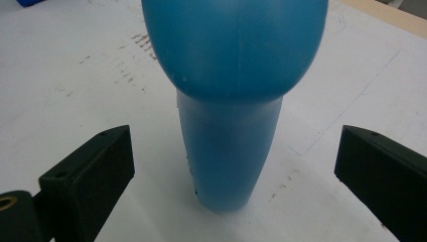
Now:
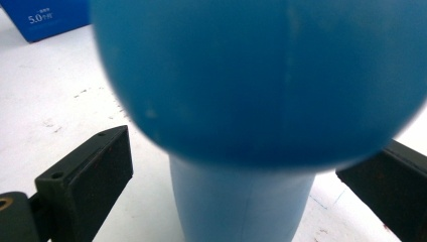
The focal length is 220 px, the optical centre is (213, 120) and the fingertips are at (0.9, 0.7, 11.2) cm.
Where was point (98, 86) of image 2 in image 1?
[100, 52]
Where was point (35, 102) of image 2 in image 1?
[43, 68]
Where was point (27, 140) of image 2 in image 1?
[44, 103]
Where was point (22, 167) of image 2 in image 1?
[45, 126]
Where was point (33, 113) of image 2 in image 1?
[44, 78]
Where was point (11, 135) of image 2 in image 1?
[27, 99]
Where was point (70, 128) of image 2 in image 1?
[81, 92]
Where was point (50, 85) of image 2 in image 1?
[54, 51]
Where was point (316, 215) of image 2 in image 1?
[292, 159]
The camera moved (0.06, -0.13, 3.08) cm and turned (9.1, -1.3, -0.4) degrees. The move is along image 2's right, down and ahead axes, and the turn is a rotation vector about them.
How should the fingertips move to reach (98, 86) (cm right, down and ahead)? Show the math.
In image 1: (100, 52)
Lens distortion: small
With the camera's turn undone = (100, 52) rotated by (-9.1, 1.3, 0.4) degrees = (110, 89)
Parallax in x = 110 − 98 = 12 px
Pixels from centre = 110 − 213 = -103 px
Depth = (focal length × move right − pixels from centre × move ahead) ÷ parallax = (220 × 0.06 − (-103) × 3.08) ÷ 12 = (13.2 − (-317.24)) ÷ 12 = 330.44 ÷ 12 = 27.5 cm
Right of the camera = (x − centre x) × depth ÷ focal length = (98 − 213) × 27.5 ÷ 220 = -14.4 cm
Down from the camera = (y − centre y) × depth ÷ focal length = (86 − 120) × 27.5 ÷ 220 = -4.2 cm
Offset = (right, down, depth) − fingertips = (-14.4, -4.2, 27.5) − (0.9, 0.7, 11.2) = (-15.3, -4.9, 16.3) cm
Would the fingertips close on that exact spot? no
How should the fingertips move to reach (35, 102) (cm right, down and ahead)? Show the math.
In image 1: (43, 68)
Lens distortion: small
With the camera's turn undone = (43, 68) rotated by (-9.1, 1.3, 0.4) degrees = (55, 103)
Parallax in x = 55 − 35 = 20 px
Pixels from centre = 55 − 213 = -158 px
Depth = (focal length × move right − pixels from centre × move ahead) ÷ parallax = (220 × 0.06 − (-158) × 3.08) ÷ 20 = (13.2 − (-486.64)) ÷ 20 = 499.84 ÷ 20 = 25.0 cm
Right of the camera ≈ -20.4 cm
Down from the camera ≈ -2.1 cm
Offset = (right, down, depth) − fingertips = (-20.4, -2.1, 25.0) − (0.9, 0.7, 11.2) = (-21.3, -2.8, 13.8) cm
Would the fingertips close on that exact spot? no
